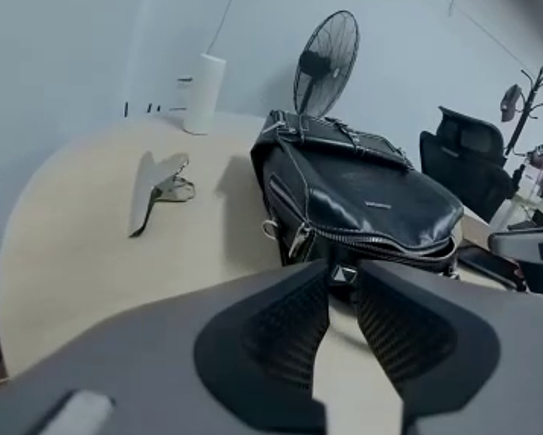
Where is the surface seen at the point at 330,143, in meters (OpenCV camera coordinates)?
(0.079, -0.100, 0.293)

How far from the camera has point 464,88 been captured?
4.458 ft

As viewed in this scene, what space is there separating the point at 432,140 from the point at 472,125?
236 mm

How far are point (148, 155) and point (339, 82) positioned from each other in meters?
1.384

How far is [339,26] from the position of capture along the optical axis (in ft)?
3.433

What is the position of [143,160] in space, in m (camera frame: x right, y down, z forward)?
(-0.201, -0.078, 0.347)

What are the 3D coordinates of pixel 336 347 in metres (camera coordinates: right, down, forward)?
(0.051, 0.119, 0.197)

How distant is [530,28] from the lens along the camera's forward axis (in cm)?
83.4

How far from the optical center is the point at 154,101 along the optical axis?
1182 millimetres

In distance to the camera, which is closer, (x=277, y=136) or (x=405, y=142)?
(x=277, y=136)

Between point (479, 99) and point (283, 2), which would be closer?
point (283, 2)

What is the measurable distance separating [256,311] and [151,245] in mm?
198

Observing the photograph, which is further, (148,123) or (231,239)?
(148,123)

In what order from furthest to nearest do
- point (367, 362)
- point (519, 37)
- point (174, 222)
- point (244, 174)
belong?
point (519, 37), point (244, 174), point (174, 222), point (367, 362)

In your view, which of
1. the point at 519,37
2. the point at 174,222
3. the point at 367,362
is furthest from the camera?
the point at 519,37

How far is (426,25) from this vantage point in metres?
1.122

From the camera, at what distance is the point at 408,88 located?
1.428 meters

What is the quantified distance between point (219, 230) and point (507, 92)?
6.268ft

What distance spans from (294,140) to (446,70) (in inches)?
82.67

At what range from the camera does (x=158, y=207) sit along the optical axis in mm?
292

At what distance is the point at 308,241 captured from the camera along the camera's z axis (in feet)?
0.669

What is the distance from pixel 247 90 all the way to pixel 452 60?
1820 millimetres

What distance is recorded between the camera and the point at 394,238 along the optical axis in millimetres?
202
